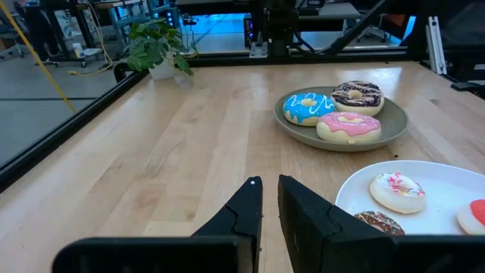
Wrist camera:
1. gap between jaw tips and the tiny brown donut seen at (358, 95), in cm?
Approximately 34.8 centimeters.
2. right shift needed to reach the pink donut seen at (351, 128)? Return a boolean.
true
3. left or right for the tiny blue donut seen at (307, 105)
I'd say right.
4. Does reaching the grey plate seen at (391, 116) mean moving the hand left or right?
For the grey plate seen at (391, 116), it's right.
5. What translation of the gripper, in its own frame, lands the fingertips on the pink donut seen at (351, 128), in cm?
Measured from the fingertips in the tool frame, the pink donut seen at (351, 128) lies 12.6 centimeters to the right, 4.0 centimeters down and 20.4 centimeters forward.
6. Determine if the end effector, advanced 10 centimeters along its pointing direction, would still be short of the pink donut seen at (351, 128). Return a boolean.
true
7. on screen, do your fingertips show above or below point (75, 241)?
In the camera image, the fingertips are above point (75, 241).
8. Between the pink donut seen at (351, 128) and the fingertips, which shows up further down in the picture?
The fingertips are further down in the picture.
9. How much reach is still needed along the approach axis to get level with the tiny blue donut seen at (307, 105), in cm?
29.0 centimeters or so.
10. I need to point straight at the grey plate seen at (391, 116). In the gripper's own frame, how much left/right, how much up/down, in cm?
The in-plane displacement from the gripper axis to the grey plate seen at (391, 116) amounts to 21.5 centimeters to the right and 4.0 centimeters down.
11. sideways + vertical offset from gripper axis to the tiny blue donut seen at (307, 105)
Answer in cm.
You'd move 8.9 centimeters to the right and 2.9 centimeters down.
